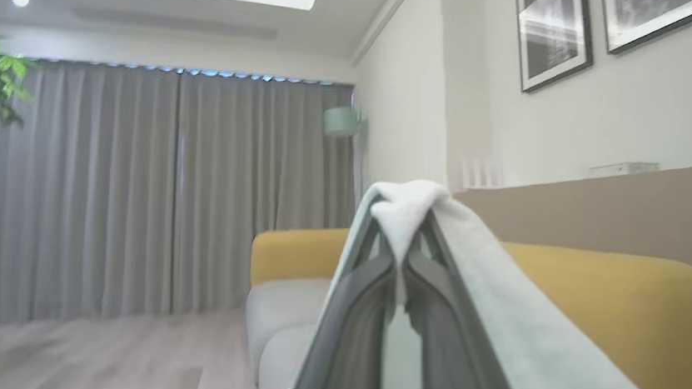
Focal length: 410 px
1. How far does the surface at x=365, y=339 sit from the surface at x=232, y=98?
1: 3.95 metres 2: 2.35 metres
1
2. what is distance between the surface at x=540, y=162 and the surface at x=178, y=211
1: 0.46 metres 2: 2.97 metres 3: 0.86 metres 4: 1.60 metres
2
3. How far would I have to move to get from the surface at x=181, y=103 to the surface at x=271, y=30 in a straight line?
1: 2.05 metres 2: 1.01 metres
2
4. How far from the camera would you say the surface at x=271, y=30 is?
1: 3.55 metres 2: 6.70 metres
1
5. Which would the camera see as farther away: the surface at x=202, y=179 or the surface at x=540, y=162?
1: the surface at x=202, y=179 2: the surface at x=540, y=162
1
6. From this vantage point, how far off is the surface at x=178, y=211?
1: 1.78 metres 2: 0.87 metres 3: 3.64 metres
3
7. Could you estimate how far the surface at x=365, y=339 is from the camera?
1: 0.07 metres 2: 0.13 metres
1
